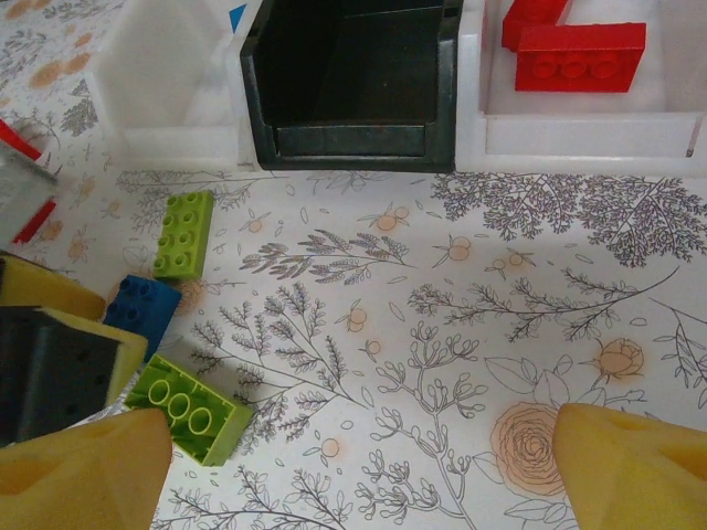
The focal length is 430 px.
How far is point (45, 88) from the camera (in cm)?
44.1
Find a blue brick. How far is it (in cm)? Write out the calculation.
Position in the image: (144, 306)
Edge pixels: (112, 301), (166, 328)
Apparent span = √((166 - 112)² + (328 - 301)²) = 60 px
True span ≈ 3.6 cm
Depth = focal length × true span / apparent span = 430 × 3.6 / 60 = 25.8 cm
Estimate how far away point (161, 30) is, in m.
0.32
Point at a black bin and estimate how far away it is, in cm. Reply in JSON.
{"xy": [349, 77], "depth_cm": 31.6}
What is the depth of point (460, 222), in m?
0.25
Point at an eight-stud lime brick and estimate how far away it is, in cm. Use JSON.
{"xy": [188, 220], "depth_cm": 29.4}
